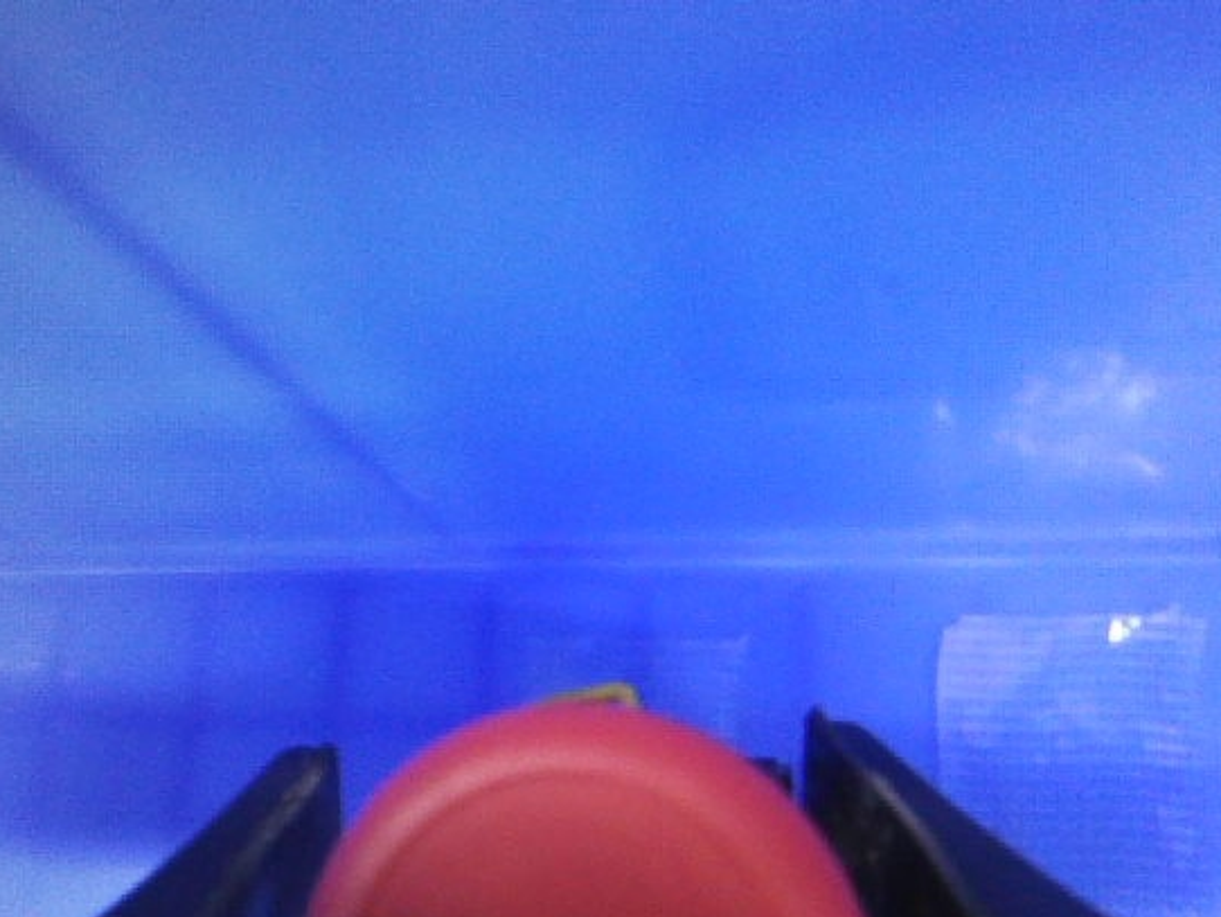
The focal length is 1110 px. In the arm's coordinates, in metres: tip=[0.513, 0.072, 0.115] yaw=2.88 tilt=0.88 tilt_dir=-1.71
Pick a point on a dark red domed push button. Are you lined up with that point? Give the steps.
Dark red domed push button: pixel (582, 895)
Spot straight below the gripper: (575, 819)
Error right in the picture: about 0.006 m
Error up in the picture: about -0.016 m
Picture right, in the arm's axes = (cos(yaw), sin(yaw)) = (cos(2.88), sin(2.88)) = (-0.966, 0.259)
Picture up, in the arm's axes = (-sin(yaw), cos(yaw)) = (-0.259, -0.966)
Move = error right * picture right + error up * picture up = 0.006 * (-0.966, 0.259) + (-0.016) * (-0.259, -0.966) = (-0.002, 0.017) m
Target = tip + move = (0.513, 0.072) + (-0.002, 0.017) = (0.511, 0.089) m
Distance to move = sqrt((-0.002)^2 + 0.017^2) = 0.017 m
Lined up (within 0.02 m)? 0.017 < 0.02, so yes
